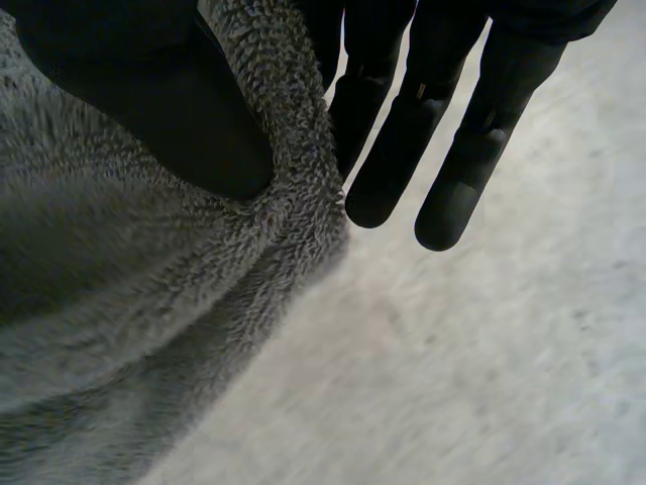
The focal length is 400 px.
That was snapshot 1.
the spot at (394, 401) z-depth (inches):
21.9
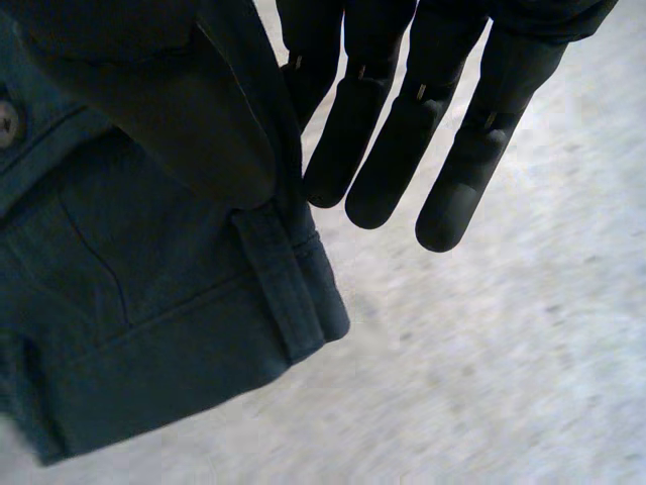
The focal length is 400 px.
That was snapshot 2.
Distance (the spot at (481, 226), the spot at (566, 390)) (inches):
11.1
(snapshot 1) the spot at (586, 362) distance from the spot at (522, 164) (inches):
13.6
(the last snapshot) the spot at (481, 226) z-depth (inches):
25.2
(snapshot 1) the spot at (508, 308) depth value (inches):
24.6
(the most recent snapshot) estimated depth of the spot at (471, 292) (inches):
24.0
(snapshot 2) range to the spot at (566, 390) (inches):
23.9
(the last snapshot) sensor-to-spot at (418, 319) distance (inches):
22.9
